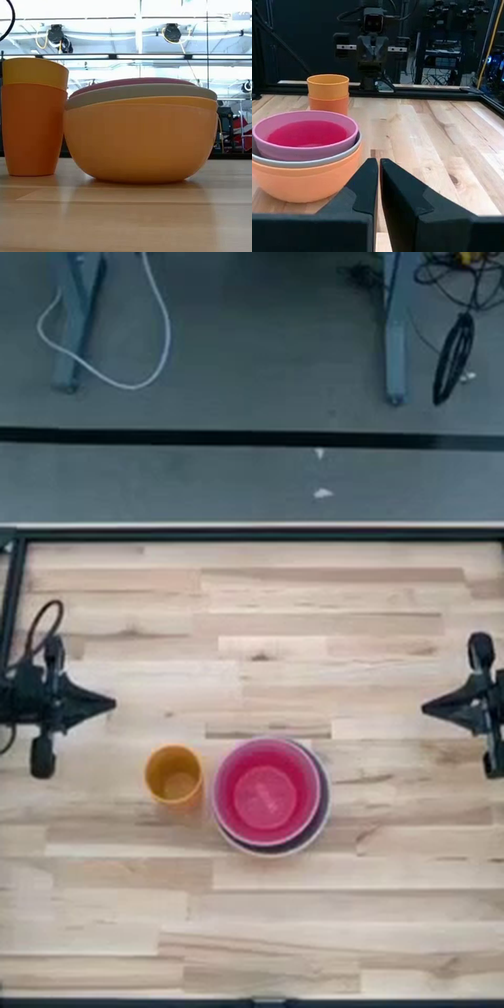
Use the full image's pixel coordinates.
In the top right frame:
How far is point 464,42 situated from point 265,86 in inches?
93.94

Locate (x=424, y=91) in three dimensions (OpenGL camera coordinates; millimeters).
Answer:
(156, 116, -795)

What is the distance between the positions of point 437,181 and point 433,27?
8.106 ft

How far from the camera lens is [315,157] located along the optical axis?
26.7cm

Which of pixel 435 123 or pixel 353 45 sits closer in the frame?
pixel 353 45

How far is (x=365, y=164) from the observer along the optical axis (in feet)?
0.313

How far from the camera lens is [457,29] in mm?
2481

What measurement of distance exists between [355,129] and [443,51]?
2.574 m

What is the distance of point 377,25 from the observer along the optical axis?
538mm

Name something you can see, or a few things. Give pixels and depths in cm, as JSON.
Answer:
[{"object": "orange bowl", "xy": [302, 177], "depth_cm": 26.6}]

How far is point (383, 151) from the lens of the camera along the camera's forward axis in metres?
0.449

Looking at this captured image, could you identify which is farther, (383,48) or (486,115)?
(486,115)

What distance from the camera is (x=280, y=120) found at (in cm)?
35.9

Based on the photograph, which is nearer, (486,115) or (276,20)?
(486,115)

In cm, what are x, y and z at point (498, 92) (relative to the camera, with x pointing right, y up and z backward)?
(164.2, 45.8, -328.5)

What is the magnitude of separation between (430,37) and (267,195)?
2.621m

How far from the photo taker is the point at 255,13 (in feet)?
2.095

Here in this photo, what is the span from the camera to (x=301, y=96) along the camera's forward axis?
0.733 meters
